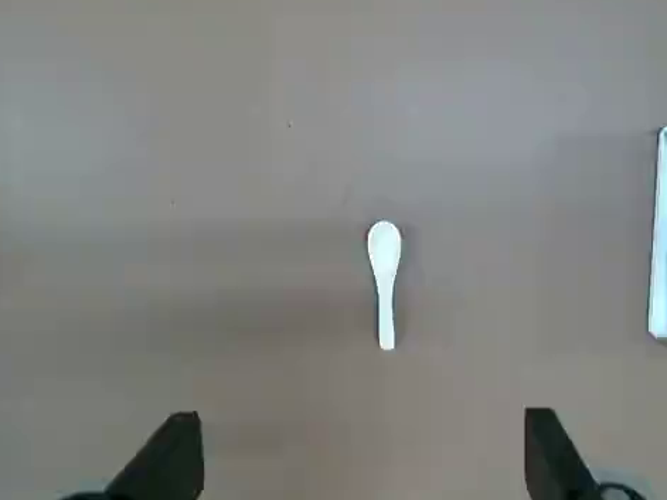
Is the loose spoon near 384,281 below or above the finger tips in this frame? above
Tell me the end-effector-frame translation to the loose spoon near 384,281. left: 0.008 m, then down: 0.064 m, then forward: 0.444 m
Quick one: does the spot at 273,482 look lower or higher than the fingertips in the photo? lower
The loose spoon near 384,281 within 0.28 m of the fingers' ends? no
